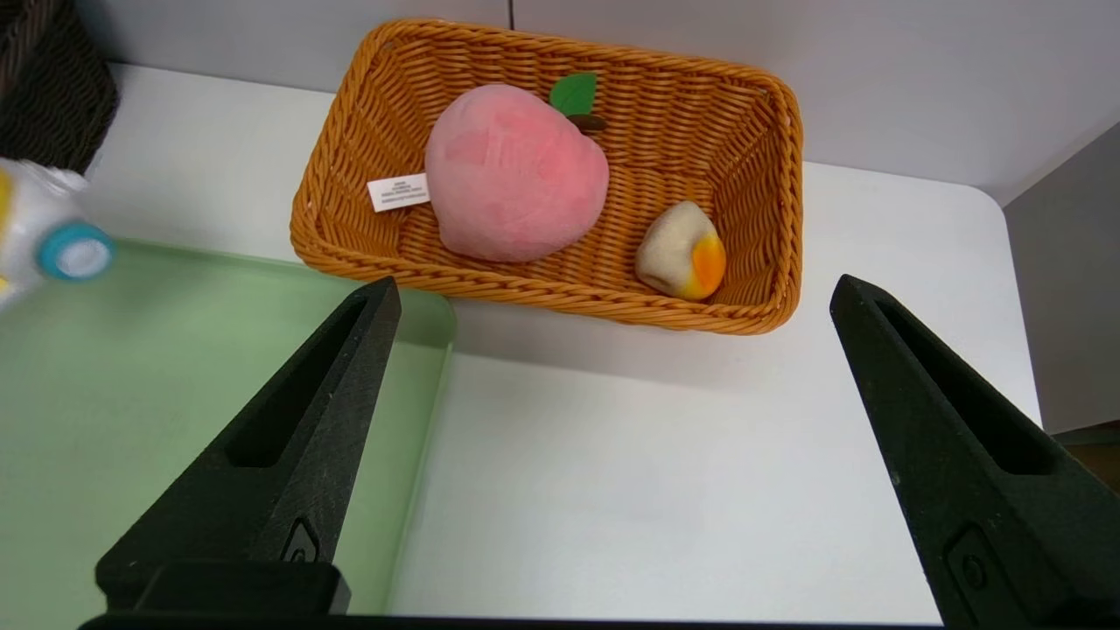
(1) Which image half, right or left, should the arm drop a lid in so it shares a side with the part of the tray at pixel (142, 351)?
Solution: left
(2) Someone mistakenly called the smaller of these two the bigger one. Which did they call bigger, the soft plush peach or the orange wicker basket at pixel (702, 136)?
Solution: the soft plush peach
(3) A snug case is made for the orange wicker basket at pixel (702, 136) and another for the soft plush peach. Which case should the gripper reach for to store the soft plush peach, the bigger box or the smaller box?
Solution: the smaller box
